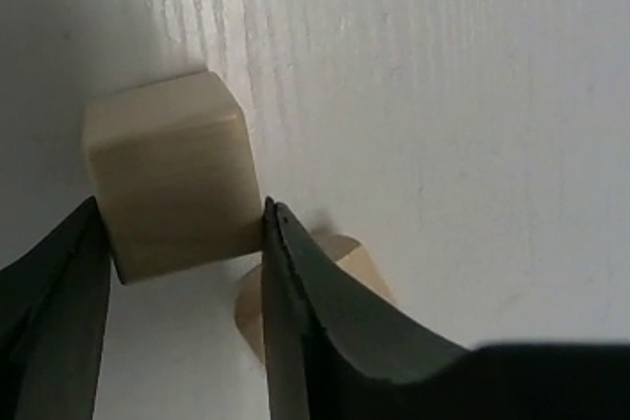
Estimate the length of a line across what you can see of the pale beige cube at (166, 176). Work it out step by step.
Physical span ≈ 2.9 cm
Opposite edges: (97, 194), (251, 156)
Span in the image = √((251 − 97)² + (194 − 156)²) = 159 px
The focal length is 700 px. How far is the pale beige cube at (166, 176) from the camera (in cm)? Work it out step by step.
Depth = focal length × physical span ÷ span in the image = 700 × 2.9 ÷ 159 = 12.8 cm
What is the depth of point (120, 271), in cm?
13.4
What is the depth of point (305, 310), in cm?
8.8
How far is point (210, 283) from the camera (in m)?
0.171
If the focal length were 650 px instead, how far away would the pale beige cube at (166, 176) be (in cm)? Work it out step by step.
Depth = focal length × physical span ÷ span in the image = 650 × 2.9 ÷ 159 = 11.9 cm
